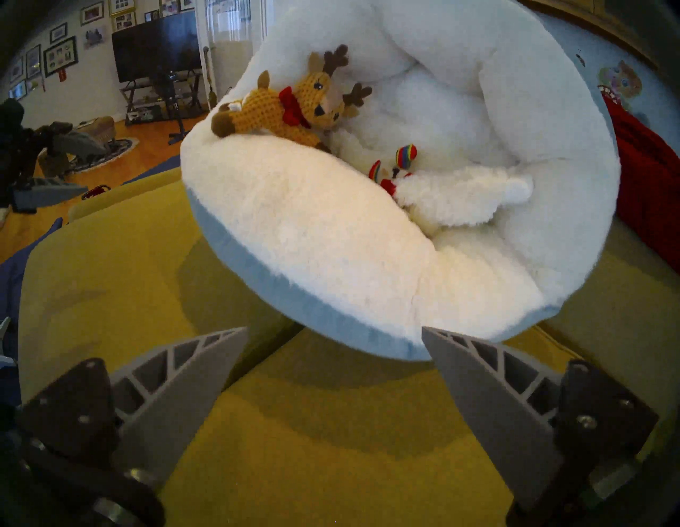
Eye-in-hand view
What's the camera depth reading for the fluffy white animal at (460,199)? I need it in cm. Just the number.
24.2
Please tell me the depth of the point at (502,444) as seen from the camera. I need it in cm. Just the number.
6.1
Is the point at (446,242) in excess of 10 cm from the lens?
Yes.
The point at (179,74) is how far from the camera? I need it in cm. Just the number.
309.1
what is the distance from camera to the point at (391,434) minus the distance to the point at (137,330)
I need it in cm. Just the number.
-7.5
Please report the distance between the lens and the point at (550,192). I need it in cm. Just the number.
21.0
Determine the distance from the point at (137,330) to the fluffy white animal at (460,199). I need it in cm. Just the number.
42.6
